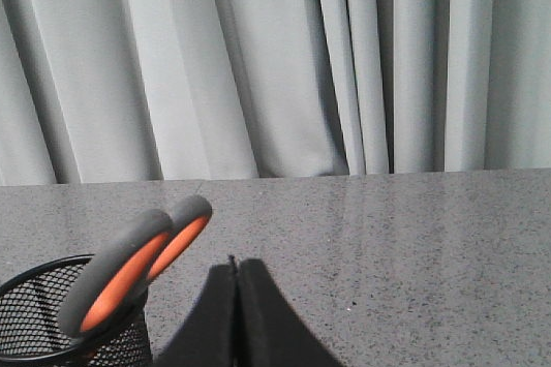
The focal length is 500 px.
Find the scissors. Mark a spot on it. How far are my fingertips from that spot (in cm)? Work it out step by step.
Where the fingertips would meet: at (241, 300), depth ≈ 11.7 cm
Scissors: at (118, 274), depth ≈ 18.8 cm
Forward = object depth - fingertip depth = 18.8 - 11.7 = 7.1 cm
Right of the fingertips ≈ -4.5 cm
Down from the fingertips ≈ 0.9 cm
Distance = √(forward² + right² + down²) = √(7.1² + (-4.5)² + 0.9²) = 8.5 cm
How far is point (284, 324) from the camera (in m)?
0.084
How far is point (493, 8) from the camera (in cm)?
57.0
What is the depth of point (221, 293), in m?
0.096
